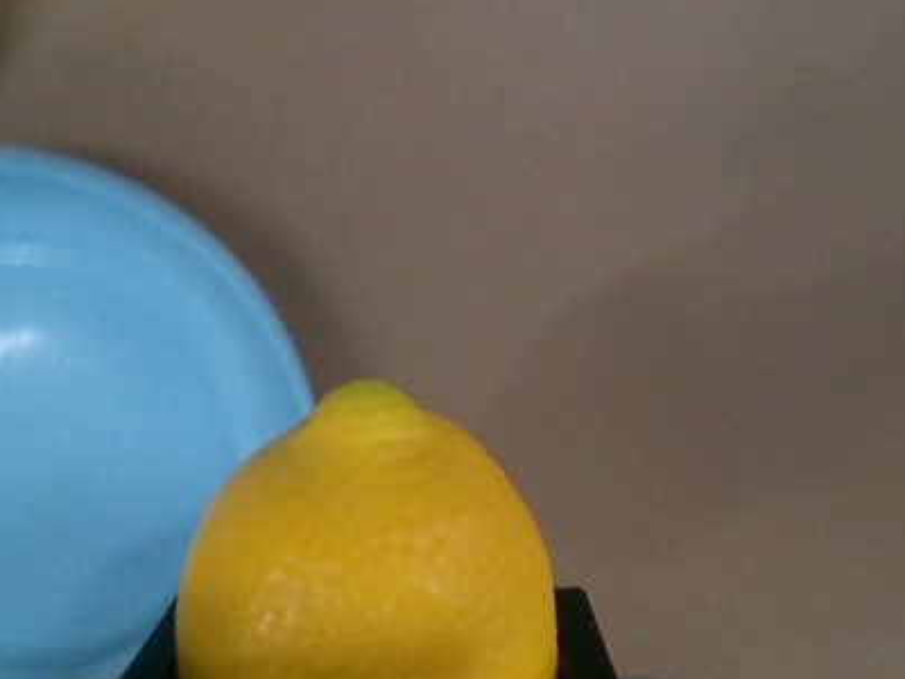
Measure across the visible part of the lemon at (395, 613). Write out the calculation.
Real span ~ 5.4 cm
Edge pixels: (177, 613), (553, 613)
Span in pixels = 553 - 177 = 376 px
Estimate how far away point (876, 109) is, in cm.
28.5
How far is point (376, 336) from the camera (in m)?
0.287
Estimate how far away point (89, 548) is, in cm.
28.0
